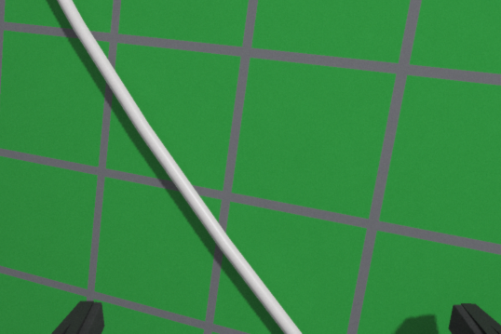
- forward distance from fingertips along the gripper's axis to the surface at (193, 247): 2.7 cm
- forward distance from fingertips along the gripper's axis to the surface at (16, 301): 3.8 cm
- end effector line-up move for the surface at (193, 247): left 2.3 cm, up 0.3 cm
- the surface at (16, 301) horizontal offset from tool tip: left 8.7 cm
